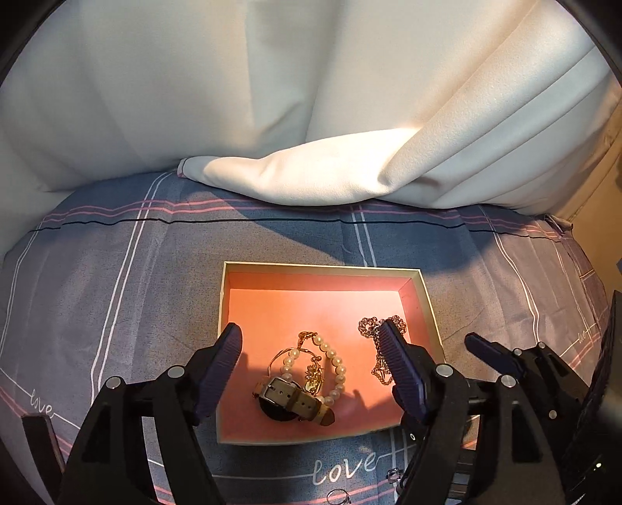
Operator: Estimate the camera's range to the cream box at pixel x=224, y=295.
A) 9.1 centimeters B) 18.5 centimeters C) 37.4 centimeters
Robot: B
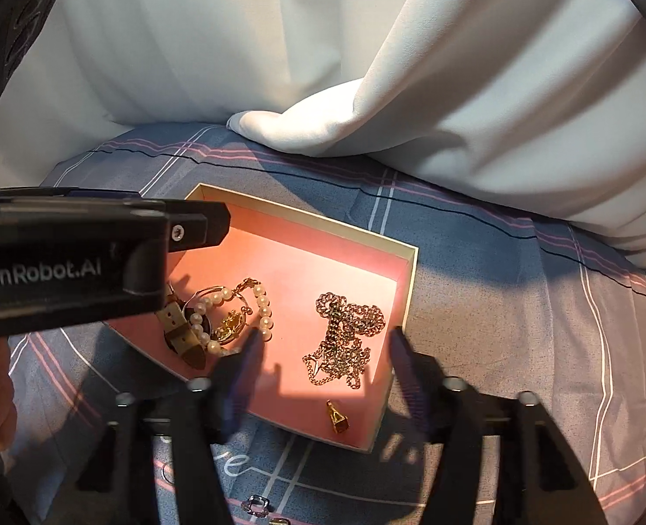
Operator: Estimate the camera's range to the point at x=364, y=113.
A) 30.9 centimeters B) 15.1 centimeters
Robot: B
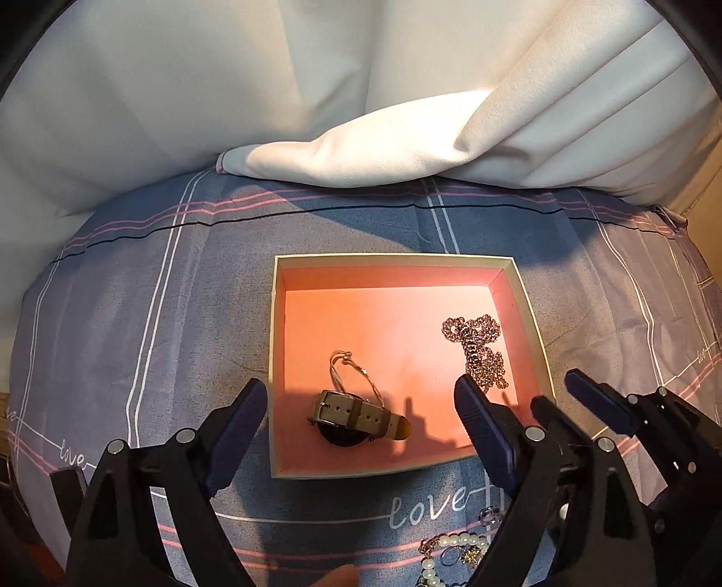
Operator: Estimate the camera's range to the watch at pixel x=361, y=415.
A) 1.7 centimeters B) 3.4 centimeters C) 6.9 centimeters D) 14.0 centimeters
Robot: D
